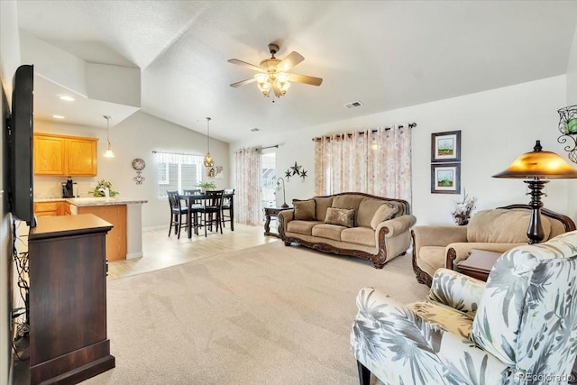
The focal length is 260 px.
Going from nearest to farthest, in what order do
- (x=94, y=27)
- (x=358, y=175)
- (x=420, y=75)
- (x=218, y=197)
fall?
(x=94, y=27), (x=420, y=75), (x=358, y=175), (x=218, y=197)

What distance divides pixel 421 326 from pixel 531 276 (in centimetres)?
49

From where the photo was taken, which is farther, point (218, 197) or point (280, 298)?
point (218, 197)

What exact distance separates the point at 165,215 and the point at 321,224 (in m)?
4.78

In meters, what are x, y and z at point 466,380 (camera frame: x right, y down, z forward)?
(0.68, 0.71, 1.00)

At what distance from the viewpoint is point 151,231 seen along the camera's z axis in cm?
676

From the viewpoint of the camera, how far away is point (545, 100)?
334 centimetres

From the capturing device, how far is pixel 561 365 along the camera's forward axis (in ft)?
3.33

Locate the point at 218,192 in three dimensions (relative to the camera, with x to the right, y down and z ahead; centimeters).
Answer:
(-163, 0, 613)

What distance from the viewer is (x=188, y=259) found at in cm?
421

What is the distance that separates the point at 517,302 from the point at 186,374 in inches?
71.8

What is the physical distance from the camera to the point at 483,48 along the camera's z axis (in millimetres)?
2910

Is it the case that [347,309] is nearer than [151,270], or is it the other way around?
[347,309]

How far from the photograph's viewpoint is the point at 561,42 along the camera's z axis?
8.95ft

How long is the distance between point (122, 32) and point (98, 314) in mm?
3102

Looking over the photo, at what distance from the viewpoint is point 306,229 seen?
4652 mm

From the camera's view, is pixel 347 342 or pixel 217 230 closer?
pixel 347 342

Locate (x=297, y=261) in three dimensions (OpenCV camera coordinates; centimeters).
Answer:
(14, 106, 402)

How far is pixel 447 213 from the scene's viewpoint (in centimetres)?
417

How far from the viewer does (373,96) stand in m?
4.30

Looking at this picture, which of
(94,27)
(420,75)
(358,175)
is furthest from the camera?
(358,175)

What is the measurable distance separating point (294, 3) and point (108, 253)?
14.0 ft

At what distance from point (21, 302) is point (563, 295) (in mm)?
4166
